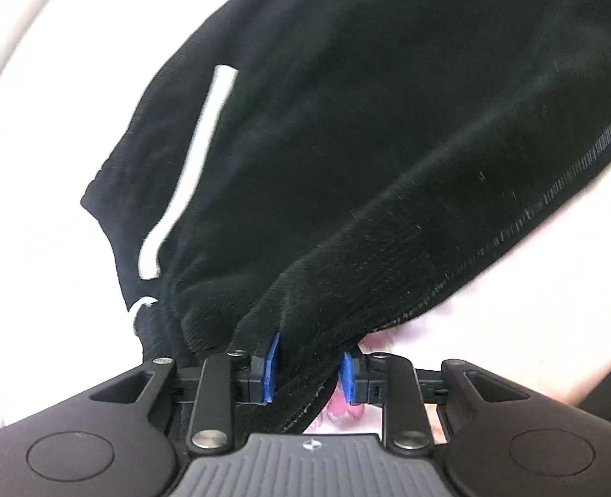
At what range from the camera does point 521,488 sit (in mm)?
39

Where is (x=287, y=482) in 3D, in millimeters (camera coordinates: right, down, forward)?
(-3, 41, 49)

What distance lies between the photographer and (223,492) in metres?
0.046

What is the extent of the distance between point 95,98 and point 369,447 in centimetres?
64.8

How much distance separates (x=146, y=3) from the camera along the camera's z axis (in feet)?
1.630

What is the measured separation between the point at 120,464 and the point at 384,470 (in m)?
0.049

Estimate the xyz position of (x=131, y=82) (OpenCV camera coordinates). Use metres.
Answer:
(-0.257, -0.246, 0.411)

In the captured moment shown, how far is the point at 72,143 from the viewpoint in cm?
47.7

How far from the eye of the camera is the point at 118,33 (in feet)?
1.708

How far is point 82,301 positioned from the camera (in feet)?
1.119

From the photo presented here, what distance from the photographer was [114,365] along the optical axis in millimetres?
287

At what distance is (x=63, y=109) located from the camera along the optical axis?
21.55 inches

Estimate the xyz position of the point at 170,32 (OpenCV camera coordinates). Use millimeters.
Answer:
(-201, -320, 399)

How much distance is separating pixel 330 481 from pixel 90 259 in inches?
15.75

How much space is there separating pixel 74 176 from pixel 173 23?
0.280 metres

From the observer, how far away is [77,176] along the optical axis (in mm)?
429

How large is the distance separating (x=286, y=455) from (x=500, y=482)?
40mm

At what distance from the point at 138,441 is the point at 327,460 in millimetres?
38
